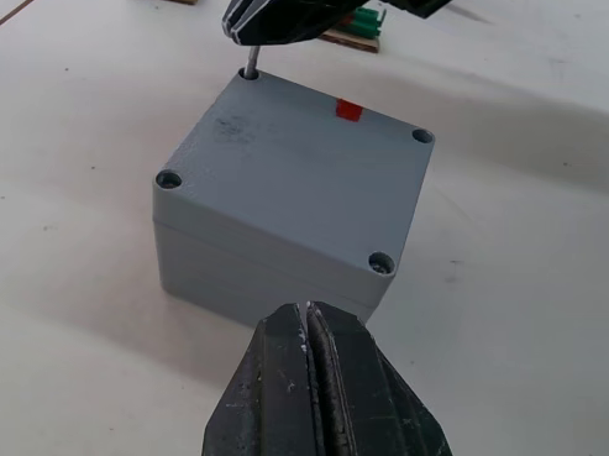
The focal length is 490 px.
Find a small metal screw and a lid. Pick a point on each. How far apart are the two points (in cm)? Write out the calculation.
Small metal screw: pixel (252, 68), depth ≈ 17.4 cm
Lid: pixel (294, 168), depth ≈ 15.1 cm
Difference in the image plane ≈ 4.3 cm
Depth difference = 17.4 − 15.1 = 2.3 cm
Total distance = √(difference in the image plane² + depth difference²) = √(4.3² + 2.3²) = 4.9 cm
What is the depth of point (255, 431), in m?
0.064
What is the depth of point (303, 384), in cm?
6.8
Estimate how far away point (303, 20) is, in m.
0.162
